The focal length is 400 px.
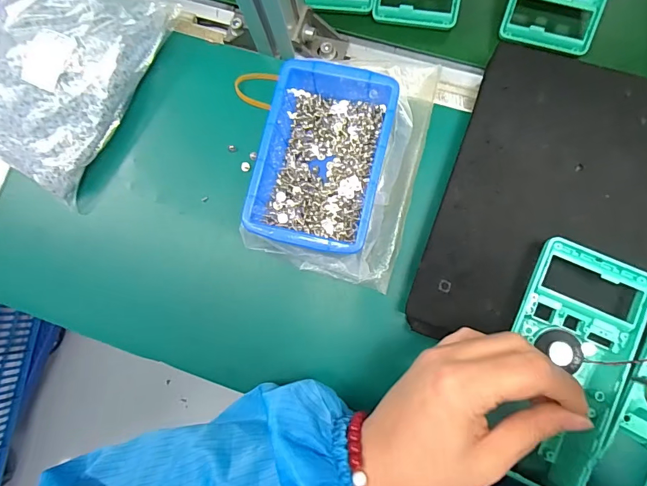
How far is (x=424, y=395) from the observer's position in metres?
0.217

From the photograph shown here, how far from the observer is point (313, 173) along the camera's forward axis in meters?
0.358

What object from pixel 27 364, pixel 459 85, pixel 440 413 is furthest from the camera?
pixel 27 364

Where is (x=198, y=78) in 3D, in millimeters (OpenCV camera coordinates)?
(-121, -160, 389)

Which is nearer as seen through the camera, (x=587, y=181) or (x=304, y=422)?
(x=304, y=422)

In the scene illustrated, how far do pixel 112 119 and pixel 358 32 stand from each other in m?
0.249

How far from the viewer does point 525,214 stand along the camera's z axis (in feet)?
1.031

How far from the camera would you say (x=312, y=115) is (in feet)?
1.169

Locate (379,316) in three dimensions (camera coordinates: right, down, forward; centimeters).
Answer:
(5.7, 7.2, 39.6)

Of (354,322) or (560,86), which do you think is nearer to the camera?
(560,86)

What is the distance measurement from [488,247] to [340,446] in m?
0.185

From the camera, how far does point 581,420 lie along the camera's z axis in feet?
0.726

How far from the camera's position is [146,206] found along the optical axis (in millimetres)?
382

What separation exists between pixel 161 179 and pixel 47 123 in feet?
0.348

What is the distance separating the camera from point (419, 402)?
21.9 centimetres

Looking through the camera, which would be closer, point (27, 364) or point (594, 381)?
point (594, 381)

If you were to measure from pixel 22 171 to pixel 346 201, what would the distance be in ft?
0.988

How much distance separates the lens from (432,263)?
0.316 meters

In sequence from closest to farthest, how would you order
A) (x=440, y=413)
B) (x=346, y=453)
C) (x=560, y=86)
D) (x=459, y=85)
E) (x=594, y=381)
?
(x=440, y=413), (x=346, y=453), (x=594, y=381), (x=560, y=86), (x=459, y=85)

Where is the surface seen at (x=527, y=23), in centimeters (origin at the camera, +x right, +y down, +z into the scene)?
(19.6, -21.1, 37.1)

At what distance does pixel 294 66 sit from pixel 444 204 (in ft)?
0.547

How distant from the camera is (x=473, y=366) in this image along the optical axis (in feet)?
0.700

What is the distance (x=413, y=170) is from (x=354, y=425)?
0.211 meters
